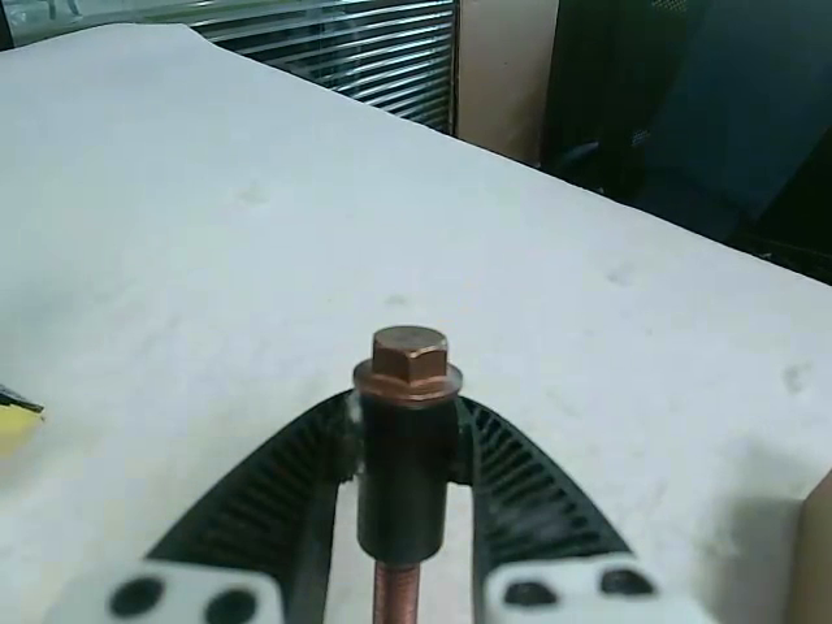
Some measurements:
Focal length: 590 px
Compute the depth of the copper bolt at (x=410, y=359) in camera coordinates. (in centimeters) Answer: 11.5 cm
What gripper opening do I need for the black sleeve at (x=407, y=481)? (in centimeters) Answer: 1.8 cm
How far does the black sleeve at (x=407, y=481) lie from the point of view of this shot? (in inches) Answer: 4.7 in
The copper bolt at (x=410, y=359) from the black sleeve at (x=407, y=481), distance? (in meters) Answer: 0.026 m
